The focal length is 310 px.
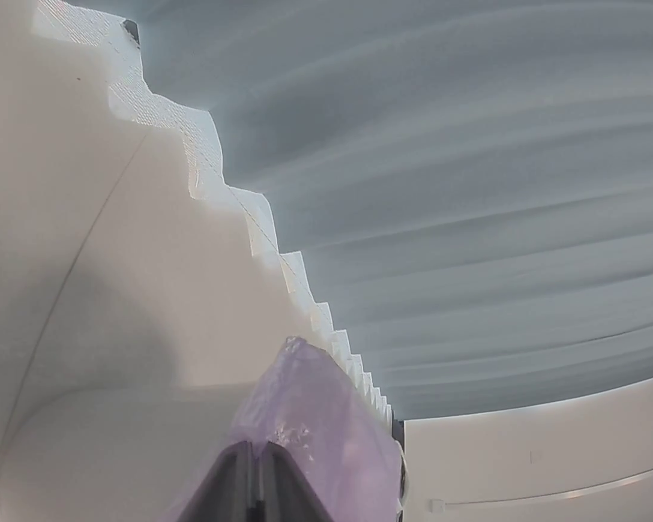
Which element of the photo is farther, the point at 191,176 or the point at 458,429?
the point at 458,429

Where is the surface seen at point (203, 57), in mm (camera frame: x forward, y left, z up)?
(333, 139, 261)

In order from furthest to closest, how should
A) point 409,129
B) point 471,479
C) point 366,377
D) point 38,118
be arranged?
point 471,479
point 366,377
point 409,129
point 38,118

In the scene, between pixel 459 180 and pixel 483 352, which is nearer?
pixel 459 180

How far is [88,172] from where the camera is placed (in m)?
0.276

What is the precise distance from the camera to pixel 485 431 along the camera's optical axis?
1.803m

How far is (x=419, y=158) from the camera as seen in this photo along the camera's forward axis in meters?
0.553

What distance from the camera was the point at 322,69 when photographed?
425mm

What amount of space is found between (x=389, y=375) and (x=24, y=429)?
1.332m

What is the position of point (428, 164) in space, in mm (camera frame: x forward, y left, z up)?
(568, -190, 176)

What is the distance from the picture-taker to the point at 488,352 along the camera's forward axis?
107.8 centimetres

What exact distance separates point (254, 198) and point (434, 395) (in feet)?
4.770

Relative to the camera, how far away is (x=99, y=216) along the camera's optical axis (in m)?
0.282

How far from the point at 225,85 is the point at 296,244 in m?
0.351

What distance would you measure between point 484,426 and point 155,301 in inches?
85.85

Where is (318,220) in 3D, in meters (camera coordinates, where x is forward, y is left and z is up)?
(0.642, 0.015, 0.082)

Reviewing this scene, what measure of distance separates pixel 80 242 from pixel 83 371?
13.4 cm

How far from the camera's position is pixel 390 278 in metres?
0.767

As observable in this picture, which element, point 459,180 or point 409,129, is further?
point 459,180

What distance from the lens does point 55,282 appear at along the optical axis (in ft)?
0.715

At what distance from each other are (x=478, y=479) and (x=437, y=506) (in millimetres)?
305

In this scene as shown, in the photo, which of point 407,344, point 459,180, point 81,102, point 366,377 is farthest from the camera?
point 366,377

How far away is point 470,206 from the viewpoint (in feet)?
1.886
